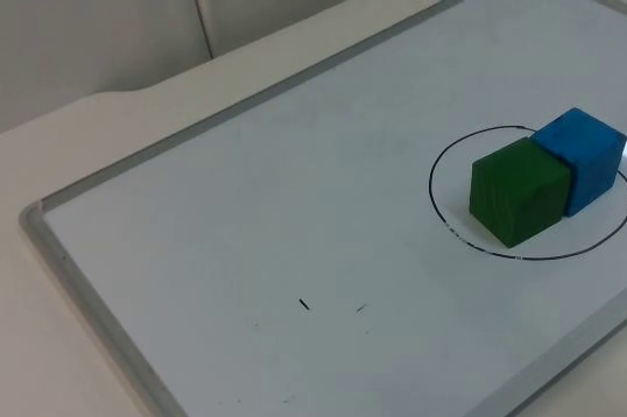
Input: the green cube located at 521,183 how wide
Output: 7.7 cm
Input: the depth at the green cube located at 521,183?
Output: 49.4 cm
